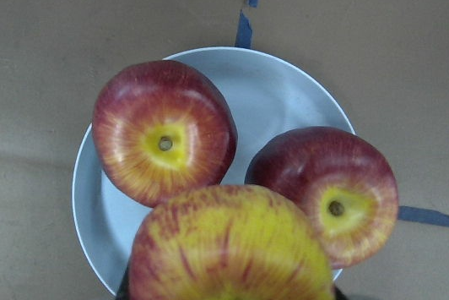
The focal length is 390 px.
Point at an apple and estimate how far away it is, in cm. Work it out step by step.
Pixel: (229, 258)
Edge pixels: (130, 259), (327, 259)
Size in pixels = 327 - 130 = 197 px
Real size ≈ 6.3 cm
Distance from the camera = focal length * real size / size in pixels = 390 * 6.3 / 197 = 12.5 cm
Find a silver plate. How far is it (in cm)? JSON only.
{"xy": [272, 97], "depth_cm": 25.2}
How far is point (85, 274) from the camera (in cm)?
26.9
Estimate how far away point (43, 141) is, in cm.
25.9
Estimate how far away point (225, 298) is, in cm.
11.8
